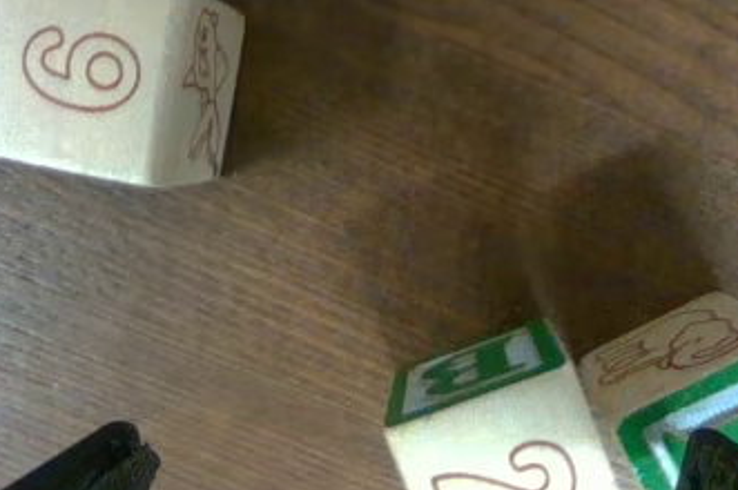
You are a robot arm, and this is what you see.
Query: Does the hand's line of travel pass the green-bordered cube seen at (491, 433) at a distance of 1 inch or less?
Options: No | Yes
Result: Yes
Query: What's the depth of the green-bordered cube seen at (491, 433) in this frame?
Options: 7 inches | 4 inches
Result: 4 inches
